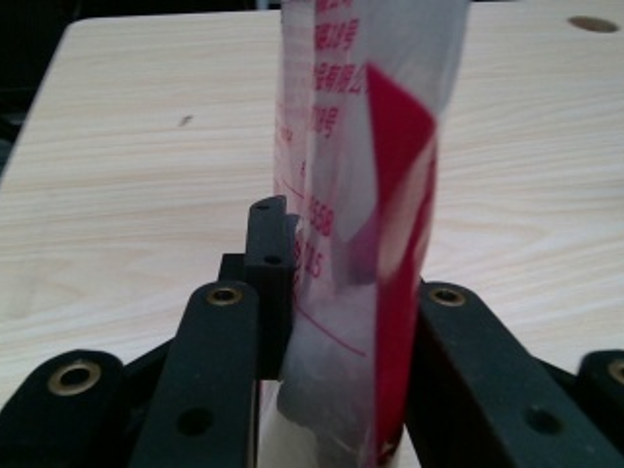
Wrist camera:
The range from the camera to point (x=18, y=268) is 7.8 in.
The range from the camera to point (x=375, y=439) is 2.6 in.
Looking through the camera, point (x=205, y=43) is about 15.3 in away.
Straight-line distance, point (x=18, y=268) to point (x=215, y=201): 4.1 in.
The depth of point (x=75, y=293) is 7.5 in.
Point (x=176, y=156) appears at a camera distance of 10.5 in.
